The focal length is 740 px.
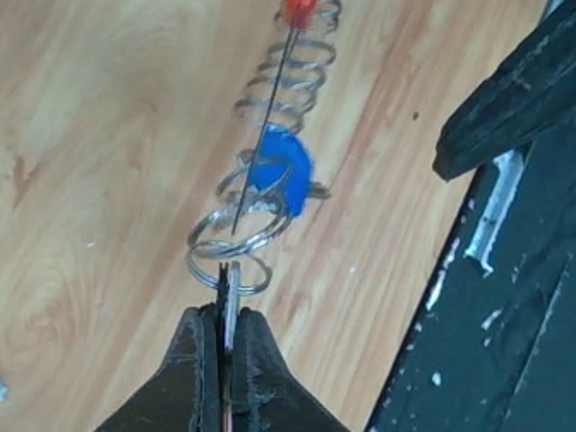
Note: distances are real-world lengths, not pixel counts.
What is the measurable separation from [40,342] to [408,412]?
185mm

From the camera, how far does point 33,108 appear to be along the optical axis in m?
0.341

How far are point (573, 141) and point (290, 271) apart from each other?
17.3 cm

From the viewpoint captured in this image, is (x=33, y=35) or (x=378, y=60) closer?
(x=33, y=35)

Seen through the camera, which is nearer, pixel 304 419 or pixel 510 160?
pixel 304 419

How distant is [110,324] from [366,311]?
0.127 meters

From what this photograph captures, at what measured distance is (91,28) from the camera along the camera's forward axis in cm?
35.2

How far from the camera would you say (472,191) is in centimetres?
39.9

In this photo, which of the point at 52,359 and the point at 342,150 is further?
the point at 342,150

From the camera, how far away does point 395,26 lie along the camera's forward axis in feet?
1.293

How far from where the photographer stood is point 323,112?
0.379 metres

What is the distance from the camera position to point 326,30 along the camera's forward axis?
382 millimetres

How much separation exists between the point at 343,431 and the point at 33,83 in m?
0.296

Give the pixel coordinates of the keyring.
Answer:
(299,59)

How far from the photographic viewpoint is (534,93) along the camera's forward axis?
112 millimetres

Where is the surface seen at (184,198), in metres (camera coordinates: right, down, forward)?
(-0.051, -0.009, 0.356)

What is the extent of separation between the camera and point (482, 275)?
0.393 meters

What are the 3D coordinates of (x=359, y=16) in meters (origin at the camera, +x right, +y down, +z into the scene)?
(0.036, -0.103, 0.389)
